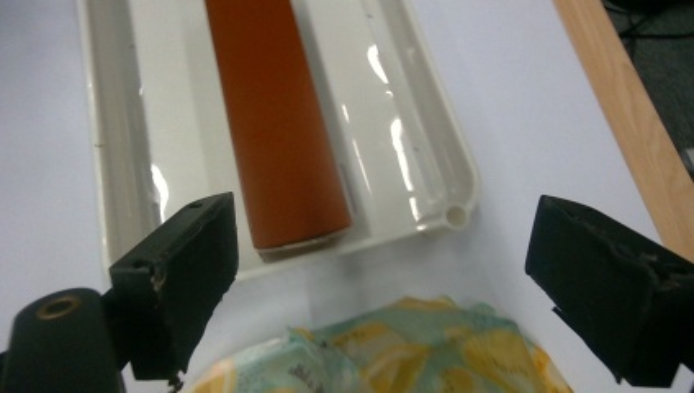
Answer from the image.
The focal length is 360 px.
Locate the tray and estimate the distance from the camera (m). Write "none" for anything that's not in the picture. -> 426,130, 0.250 m
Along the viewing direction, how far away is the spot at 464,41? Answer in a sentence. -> The spot at 464,41 sits 0.289 m from the camera.
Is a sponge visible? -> No.
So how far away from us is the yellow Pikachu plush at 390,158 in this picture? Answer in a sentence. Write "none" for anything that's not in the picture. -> none
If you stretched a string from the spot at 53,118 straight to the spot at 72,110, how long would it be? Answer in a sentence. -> distance from the spot at 53,118 to the spot at 72,110 is roughly 0.012 m
